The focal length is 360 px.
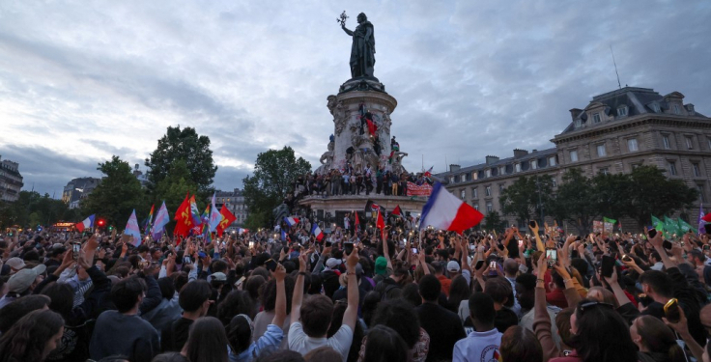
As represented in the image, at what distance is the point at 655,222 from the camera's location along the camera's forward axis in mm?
20438

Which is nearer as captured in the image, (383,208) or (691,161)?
(383,208)

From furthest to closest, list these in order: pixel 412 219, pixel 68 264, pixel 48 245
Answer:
pixel 412 219
pixel 48 245
pixel 68 264

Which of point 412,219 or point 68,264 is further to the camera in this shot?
point 412,219

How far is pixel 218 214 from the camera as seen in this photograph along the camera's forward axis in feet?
54.2

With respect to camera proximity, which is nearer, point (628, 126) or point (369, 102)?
point (369, 102)

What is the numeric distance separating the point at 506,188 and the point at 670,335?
69218 mm

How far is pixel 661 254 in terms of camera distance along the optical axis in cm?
562

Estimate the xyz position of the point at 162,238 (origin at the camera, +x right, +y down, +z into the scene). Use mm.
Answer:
(-11614, 3493, 21656)

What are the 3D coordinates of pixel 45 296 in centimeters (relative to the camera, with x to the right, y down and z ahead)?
(-306, 115, 355)

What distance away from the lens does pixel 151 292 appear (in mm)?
4793

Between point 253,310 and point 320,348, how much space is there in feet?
8.20

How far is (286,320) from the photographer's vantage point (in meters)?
3.90

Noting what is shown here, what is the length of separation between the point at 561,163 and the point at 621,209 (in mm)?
18296

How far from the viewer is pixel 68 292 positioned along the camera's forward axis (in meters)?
3.99

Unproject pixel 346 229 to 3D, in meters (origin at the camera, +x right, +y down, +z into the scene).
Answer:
(-0.70, 3.69, 27.48)

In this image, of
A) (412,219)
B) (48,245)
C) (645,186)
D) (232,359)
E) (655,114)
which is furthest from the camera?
(655,114)

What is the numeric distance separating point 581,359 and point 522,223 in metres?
69.2

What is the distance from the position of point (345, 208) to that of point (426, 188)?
7560 millimetres

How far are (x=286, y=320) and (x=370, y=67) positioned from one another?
3703cm

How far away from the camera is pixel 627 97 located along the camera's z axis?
5800 centimetres

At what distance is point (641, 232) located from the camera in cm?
4825

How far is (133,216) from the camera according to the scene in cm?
1442
